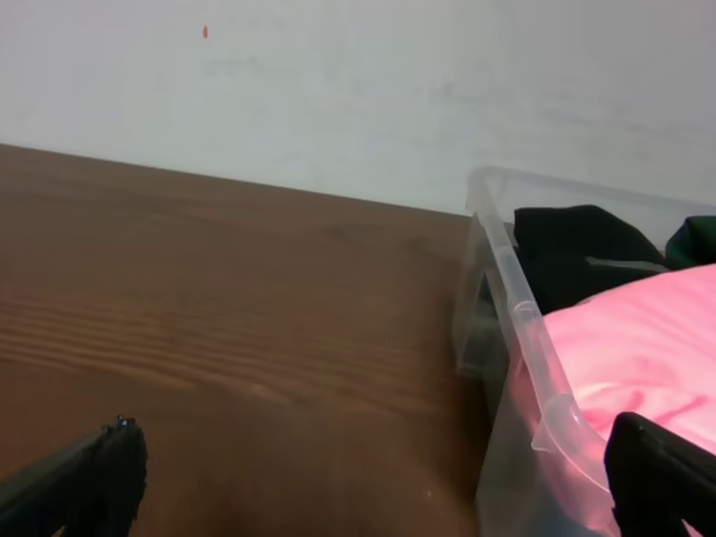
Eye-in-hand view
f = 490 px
The lateral correction needed for the green garment at pixel column 715, row 239 is to the right.
The distance from the fingertips to the pink garment at pixel column 698, row 348 is 19.8 centimetres.
From the viewpoint of this photo, the green garment at pixel column 715, row 239 is 33.6 centimetres away.
